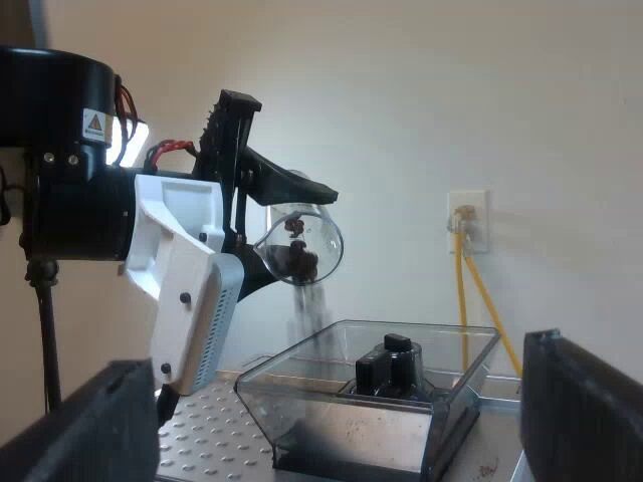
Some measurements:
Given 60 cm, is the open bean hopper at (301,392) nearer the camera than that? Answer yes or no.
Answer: Yes
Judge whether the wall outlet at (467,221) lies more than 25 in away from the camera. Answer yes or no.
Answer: Yes
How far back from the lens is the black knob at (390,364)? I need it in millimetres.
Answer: Approx. 409 mm
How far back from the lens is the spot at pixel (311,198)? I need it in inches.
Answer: Approx. 16 in
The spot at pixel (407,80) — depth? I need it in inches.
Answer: Approx. 47 in
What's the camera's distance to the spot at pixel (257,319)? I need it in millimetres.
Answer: Approx. 1369 mm
